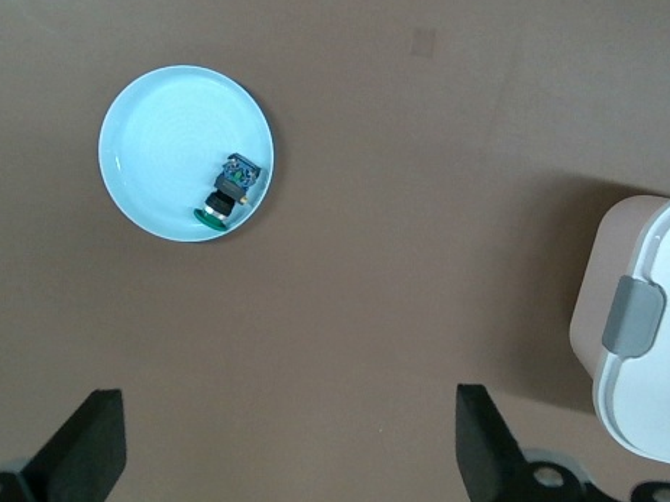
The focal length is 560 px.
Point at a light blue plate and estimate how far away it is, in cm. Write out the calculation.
Position in the image: (177, 120)
Edges: (123, 90), (249, 216)
Apparent size = √((249 − 123)² + (216 − 90)²) = 178 px
Physical size ≈ 18.5 cm
Distance = focal length × physical size / apparent size = 560 × 18.5 / 178 = 58.2 cm
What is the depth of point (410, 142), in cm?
59.4
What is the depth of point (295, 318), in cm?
62.2
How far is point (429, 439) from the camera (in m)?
0.634
